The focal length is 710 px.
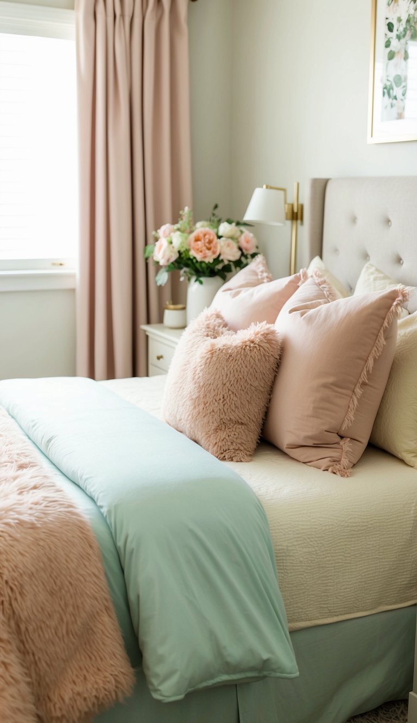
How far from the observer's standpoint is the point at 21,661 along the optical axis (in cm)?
123

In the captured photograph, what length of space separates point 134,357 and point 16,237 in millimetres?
830

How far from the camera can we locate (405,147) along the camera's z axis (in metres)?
2.50

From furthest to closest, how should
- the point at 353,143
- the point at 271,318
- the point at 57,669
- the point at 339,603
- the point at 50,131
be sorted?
1. the point at 50,131
2. the point at 353,143
3. the point at 271,318
4. the point at 339,603
5. the point at 57,669

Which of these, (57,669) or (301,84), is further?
(301,84)

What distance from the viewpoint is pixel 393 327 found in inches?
69.0

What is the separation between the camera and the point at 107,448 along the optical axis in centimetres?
170

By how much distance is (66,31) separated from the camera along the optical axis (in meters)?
3.36

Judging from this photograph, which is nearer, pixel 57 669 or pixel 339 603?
pixel 57 669

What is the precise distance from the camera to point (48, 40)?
3.36m

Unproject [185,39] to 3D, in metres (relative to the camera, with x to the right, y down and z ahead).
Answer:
(-0.11, -1.57, 3.47)

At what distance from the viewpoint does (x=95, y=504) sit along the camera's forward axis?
59.9 inches

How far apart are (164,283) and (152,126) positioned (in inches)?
30.9

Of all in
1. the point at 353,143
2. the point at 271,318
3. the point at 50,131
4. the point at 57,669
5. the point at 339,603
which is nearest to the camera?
the point at 57,669

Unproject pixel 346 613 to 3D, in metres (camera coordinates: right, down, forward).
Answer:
(0.31, 0.58, 1.63)

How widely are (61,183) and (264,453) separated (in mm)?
2150

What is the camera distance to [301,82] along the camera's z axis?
3.12 metres

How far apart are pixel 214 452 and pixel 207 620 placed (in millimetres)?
545

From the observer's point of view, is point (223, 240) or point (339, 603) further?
point (223, 240)

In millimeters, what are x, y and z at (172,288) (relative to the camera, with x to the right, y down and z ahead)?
(-187, -383, 3764)

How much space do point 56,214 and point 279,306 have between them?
175cm

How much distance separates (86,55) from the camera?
329cm

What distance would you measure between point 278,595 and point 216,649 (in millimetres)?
177
